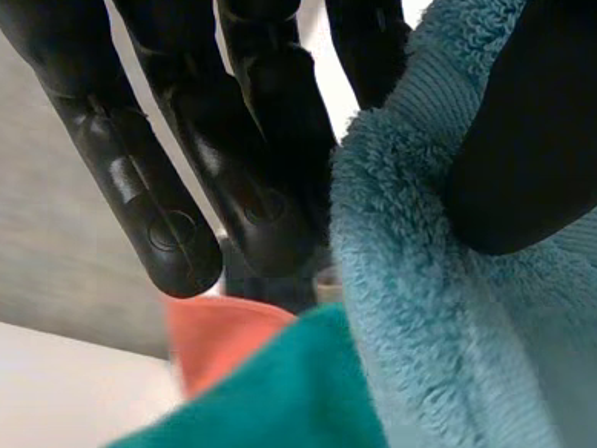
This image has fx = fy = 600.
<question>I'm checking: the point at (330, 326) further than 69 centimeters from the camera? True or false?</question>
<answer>false</answer>
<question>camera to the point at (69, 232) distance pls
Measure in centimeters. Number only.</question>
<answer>69.0</answer>
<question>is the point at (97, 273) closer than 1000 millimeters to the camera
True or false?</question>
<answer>true</answer>
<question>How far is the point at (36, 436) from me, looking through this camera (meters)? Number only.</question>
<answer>0.564</answer>
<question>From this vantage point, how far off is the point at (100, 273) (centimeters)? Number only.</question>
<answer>71.6</answer>
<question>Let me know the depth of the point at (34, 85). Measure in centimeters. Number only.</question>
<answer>63.7</answer>
